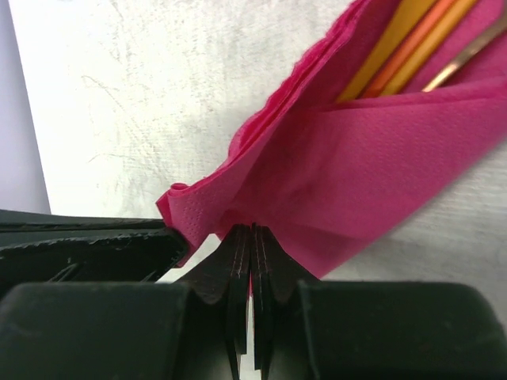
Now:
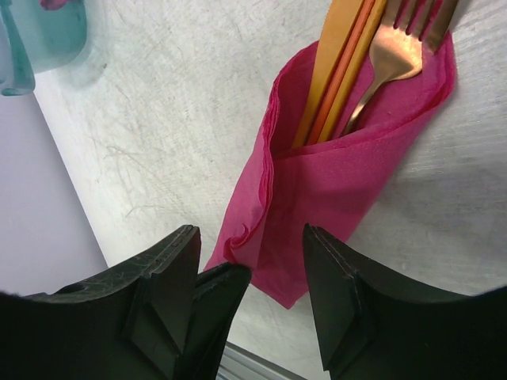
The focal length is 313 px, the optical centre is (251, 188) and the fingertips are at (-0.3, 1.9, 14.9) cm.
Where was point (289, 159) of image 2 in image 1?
[331, 113]
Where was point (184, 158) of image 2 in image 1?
[175, 102]
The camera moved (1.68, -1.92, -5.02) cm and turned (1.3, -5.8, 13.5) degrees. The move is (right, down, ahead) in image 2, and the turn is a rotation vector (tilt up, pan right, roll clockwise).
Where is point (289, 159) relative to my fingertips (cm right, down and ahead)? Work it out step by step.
Same point in image 1: (331, 113)
Lens distortion: small
Without the rotation = (331, 113) rotated by (-1.3, 5.8, -13.5) degrees = (345, 98)
Parallax in y = 98 - 159 = -61 px
Pixels from centre = 98 - 188 = -90 px
Depth = (focal length · move down - pixels from centre · move ahead) / parallax = (313 · (-1.92) - (-90) · (-5.02)) / (-61) = (-600.96 - 451.8) / (-61) = -1052.76 / (-61) = 17.3 cm
Right of the camera = (x - centre x) · depth / focal length = (289 - 251) · 17.3 / 313 = 2.1 cm
Down from the camera = (y - centre y) · depth / focal length = (159 - 188) · 17.3 / 313 = -1.6 cm
Offset = (right, down, depth) - fingertips = (2.1, -1.6, 17.3) - (-0.3, 1.9, 14.9) = (2.4, -3.5, 2.4) cm
Is that point where the fingertips would close? no
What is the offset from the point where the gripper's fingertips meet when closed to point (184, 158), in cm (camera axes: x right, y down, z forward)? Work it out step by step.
Same point in image 1: (175, 102)
Lens distortion: small
Without the rotation = (175, 102) rotated by (-1.3, 5.8, -13.5) degrees = (191, 127)
Parallax in y = 127 - 158 = -31 px
Pixels from centre = 127 - 188 = -61 px
Depth = (focal length · move down - pixels from centre · move ahead) / parallax = (313 · (-1.92) - (-61) · (-5.02)) / (-31) = (-600.96 - 306.22) / (-31) = -907.18 / (-31) = 29.3 cm
Right of the camera = (x - centre x) · depth / focal length = (184 - 251) · 29.3 / 313 = -6.3 cm
Down from the camera = (y - centre y) · depth / focal length = (158 - 188) · 29.3 / 313 = -2.8 cm
Offset = (right, down, depth) - fingertips = (-6.3, -2.8, 29.3) - (-0.3, 1.9, 14.9) = (-6.0, -4.7, 14.4) cm
Is that point where the fingertips would close? no
